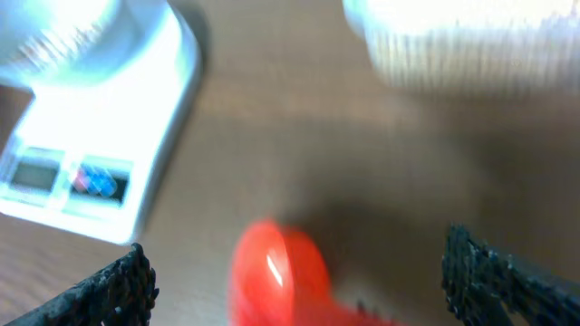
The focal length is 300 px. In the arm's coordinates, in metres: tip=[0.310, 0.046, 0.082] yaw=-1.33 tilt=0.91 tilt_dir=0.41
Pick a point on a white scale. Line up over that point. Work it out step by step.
White scale: at (83, 158)
Going straight down, the gripper lands at: (321, 288)
Offset right in the image ≈ -0.190 m
Offset up in the image ≈ 0.097 m
Image right, in the arm's axes = (cos(yaw), sin(yaw)) = (cos(-1.33), sin(-1.33)) = (0.238, -0.971)
Image up, in the arm's axes = (-sin(yaw), cos(yaw)) = (0.971, 0.238)
Move = offset right × image right + offset up × image up = -0.190 × (0.238, -0.971) + 0.097 × (0.971, 0.238) = (0.049, 0.208) m
Goal = tip + move = (0.310, 0.046) + (0.049, 0.208) = (0.359, 0.254) m
Length of the move = √(0.049² + 0.208²) = 0.214 m
Lined up to begin with (within 0.02 m)? 0.214 ≥ 0.02, so no
